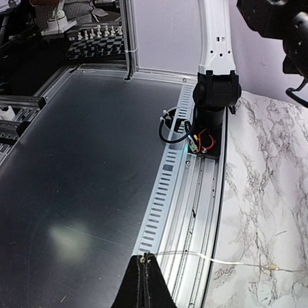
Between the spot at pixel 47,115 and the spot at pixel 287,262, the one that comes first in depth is the spot at pixel 287,262.
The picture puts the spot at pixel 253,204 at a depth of 38 centimeters.
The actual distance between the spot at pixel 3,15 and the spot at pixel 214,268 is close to 365 centimeters.
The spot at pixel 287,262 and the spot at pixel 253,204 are 13 centimeters apart.
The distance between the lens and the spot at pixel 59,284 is 29 centimeters.
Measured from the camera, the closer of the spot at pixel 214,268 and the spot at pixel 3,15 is the spot at pixel 214,268.
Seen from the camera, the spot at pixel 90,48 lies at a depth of 77 centimeters.
